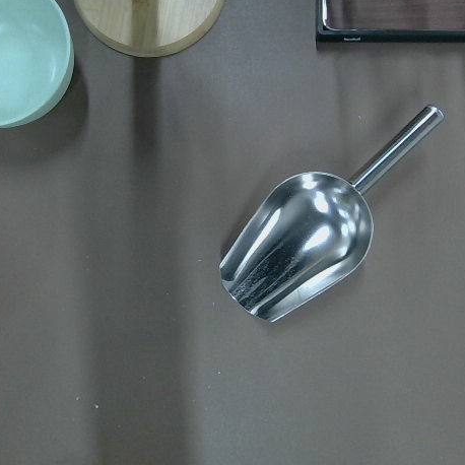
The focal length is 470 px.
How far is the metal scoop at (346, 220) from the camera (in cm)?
40.5
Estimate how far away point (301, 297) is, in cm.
42.2
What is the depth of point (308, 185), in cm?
40.8
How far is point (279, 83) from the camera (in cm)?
44.9
